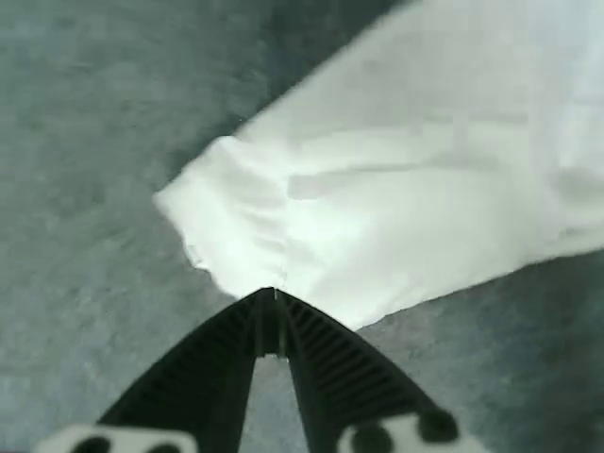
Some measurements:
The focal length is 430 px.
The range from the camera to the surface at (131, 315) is 0.243 meters.
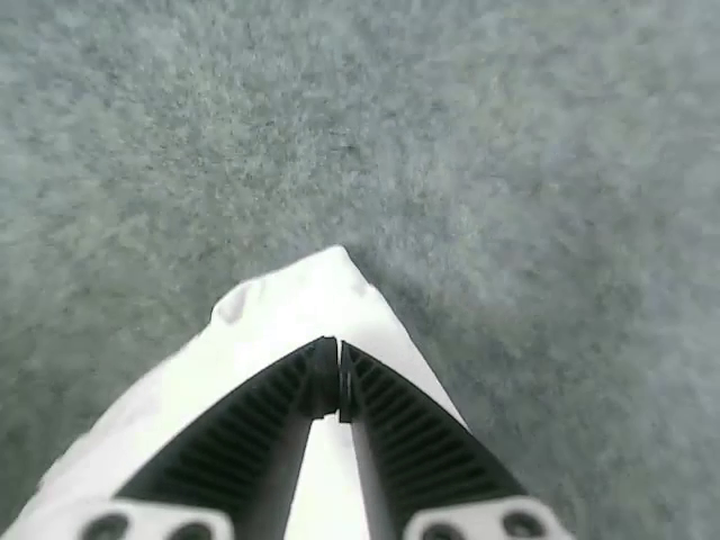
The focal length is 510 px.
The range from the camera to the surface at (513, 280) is 0.187 meters.
